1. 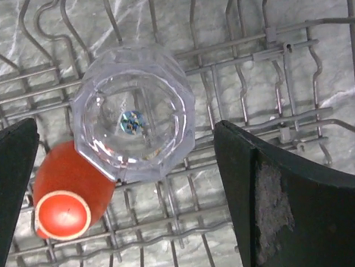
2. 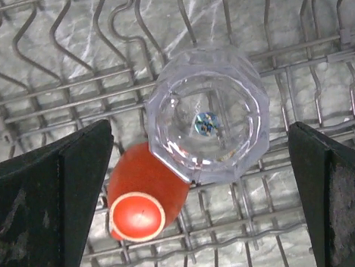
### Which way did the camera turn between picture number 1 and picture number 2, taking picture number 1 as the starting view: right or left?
Left.

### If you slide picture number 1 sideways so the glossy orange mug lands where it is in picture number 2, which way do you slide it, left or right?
Right.

